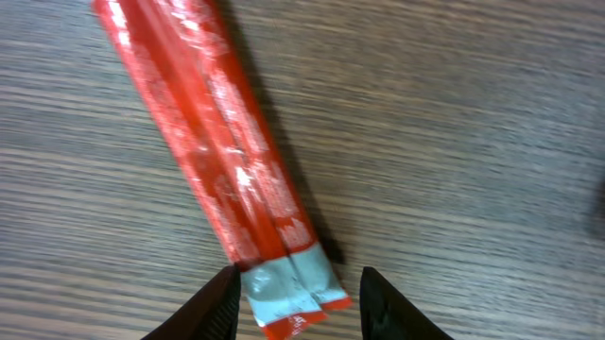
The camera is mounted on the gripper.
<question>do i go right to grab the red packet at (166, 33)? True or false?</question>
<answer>false</answer>
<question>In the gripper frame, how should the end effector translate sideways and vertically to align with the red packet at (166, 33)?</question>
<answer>left by 3.4 cm, up by 7.0 cm</answer>
